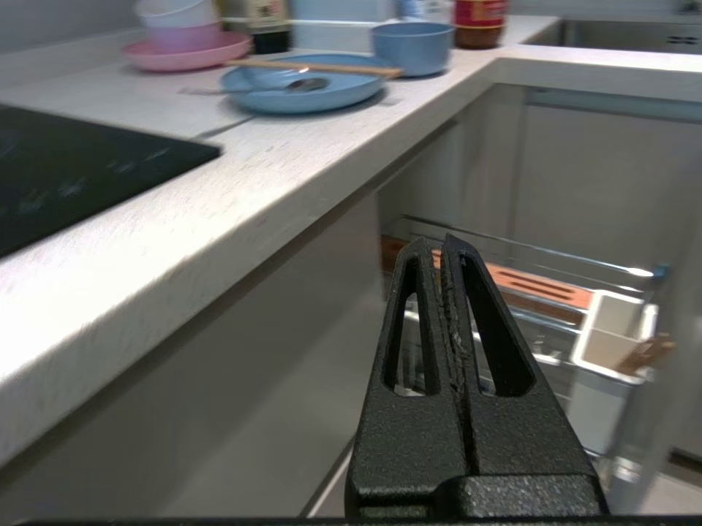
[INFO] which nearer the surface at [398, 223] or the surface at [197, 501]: the surface at [197, 501]
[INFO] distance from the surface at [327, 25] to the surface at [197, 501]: 0.730 m
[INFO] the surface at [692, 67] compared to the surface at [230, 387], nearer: the surface at [230, 387]
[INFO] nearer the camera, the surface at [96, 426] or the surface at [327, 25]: the surface at [96, 426]
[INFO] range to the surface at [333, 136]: 0.456 m
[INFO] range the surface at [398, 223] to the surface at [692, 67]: 0.507 m
